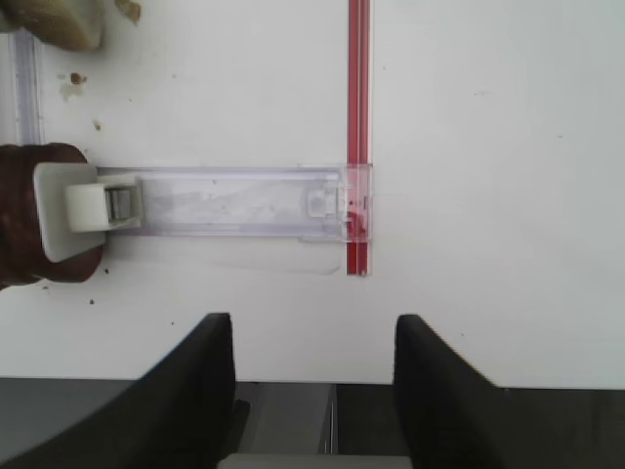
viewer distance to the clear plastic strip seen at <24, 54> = 23.6 cm
